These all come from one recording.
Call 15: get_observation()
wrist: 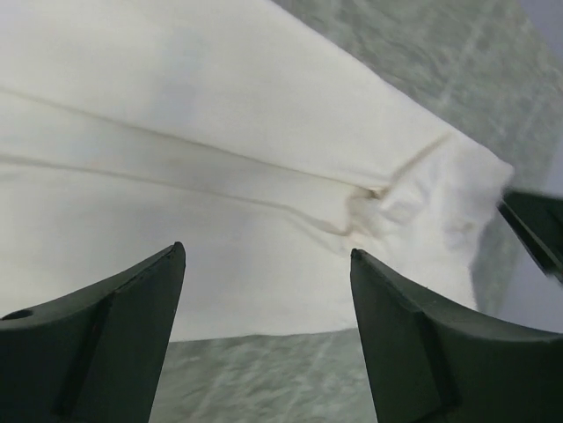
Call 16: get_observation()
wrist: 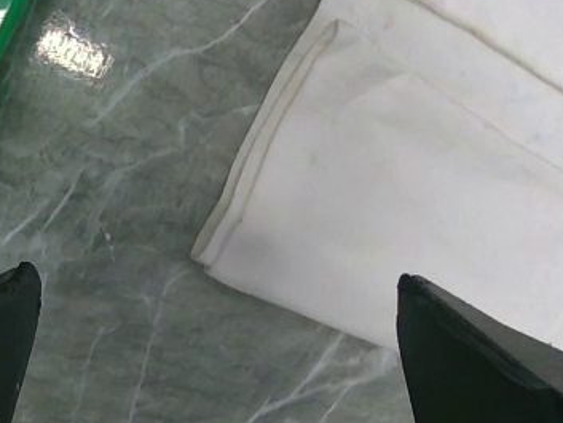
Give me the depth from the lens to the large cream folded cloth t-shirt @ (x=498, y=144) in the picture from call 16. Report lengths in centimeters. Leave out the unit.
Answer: 29.9
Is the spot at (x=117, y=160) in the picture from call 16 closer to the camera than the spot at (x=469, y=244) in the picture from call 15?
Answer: yep
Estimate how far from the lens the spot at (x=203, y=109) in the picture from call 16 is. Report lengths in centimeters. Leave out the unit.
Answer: 24.9
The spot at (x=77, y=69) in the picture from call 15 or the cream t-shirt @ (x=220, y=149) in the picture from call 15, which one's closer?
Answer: spot at (x=77, y=69) in the picture from call 15
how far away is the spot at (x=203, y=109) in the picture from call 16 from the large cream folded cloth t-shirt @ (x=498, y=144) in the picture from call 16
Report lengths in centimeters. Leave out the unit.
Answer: 14.2
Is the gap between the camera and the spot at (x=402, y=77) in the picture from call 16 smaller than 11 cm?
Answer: nope
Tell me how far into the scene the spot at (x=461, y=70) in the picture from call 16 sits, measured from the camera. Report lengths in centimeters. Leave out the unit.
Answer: 28.7
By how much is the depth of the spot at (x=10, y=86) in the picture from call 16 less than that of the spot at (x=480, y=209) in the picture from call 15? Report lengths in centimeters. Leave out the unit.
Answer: 27.7
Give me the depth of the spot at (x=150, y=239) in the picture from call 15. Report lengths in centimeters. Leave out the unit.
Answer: 23.6
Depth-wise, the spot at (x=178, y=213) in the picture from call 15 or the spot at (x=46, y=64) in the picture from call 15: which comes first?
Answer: spot at (x=46, y=64) in the picture from call 15
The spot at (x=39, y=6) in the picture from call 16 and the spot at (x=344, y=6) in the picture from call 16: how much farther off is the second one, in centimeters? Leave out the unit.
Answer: 4.1
